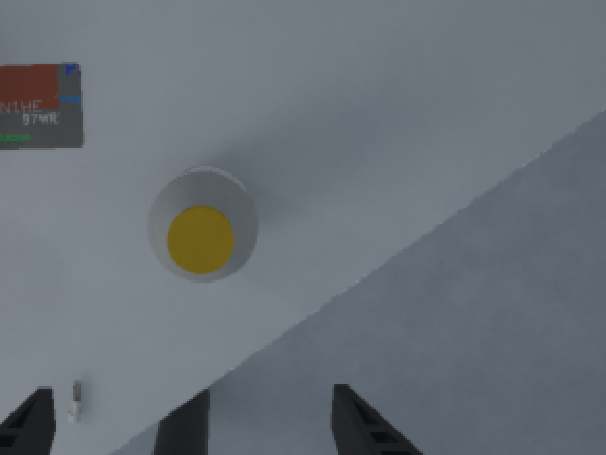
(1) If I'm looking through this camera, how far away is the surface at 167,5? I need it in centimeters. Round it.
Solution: 33
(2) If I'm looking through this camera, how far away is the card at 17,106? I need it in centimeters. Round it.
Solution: 33
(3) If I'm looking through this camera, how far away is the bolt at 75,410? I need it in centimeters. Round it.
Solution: 36
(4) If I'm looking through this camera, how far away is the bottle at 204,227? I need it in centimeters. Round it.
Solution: 24
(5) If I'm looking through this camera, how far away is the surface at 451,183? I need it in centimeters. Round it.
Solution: 38
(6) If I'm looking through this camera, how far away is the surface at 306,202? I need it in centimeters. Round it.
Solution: 37
